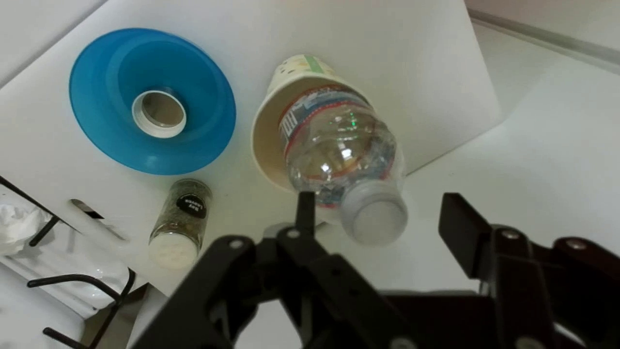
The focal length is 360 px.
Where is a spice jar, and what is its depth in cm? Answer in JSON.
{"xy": [181, 218], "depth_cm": 31.0}
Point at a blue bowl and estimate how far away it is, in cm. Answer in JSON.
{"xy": [208, 131], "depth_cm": 32.2}
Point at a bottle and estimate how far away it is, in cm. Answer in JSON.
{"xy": [334, 138], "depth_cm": 17.9}
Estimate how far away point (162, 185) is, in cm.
36.4
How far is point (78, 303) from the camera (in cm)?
45.7
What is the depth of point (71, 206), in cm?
36.8
